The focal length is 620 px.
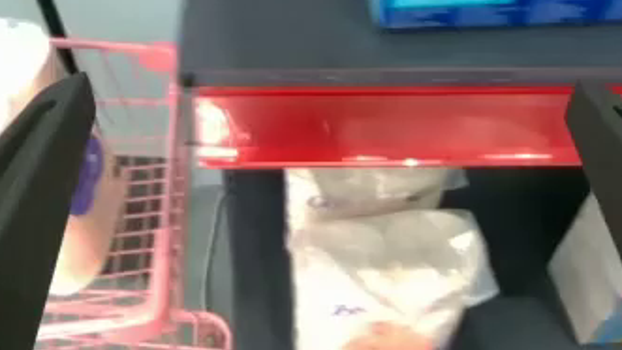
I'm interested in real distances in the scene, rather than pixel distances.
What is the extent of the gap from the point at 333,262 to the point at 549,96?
276 mm

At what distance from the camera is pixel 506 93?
295 millimetres

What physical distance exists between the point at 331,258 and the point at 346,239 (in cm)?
2.5

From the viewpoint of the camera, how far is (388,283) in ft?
1.74

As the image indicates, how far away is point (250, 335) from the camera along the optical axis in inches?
26.06

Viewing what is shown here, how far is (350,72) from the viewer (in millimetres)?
291

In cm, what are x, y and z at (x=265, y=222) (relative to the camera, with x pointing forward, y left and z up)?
(74.0, 5.5, -5.6)

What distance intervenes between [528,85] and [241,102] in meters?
0.14

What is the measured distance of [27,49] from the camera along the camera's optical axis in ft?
1.67

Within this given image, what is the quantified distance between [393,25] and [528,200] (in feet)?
1.78

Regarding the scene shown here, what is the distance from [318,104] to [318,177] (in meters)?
0.31

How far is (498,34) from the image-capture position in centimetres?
31.4

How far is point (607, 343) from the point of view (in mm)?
669

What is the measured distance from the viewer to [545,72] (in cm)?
30.0

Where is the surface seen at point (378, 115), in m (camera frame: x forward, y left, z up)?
(0.294, -0.032, 0.029)

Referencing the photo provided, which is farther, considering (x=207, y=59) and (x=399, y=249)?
(x=399, y=249)

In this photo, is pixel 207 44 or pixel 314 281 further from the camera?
pixel 314 281

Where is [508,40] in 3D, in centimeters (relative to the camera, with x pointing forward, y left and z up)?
(31.1, -10.0, 6.9)

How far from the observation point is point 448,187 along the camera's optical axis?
0.62m

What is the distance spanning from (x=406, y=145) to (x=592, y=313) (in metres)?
0.44
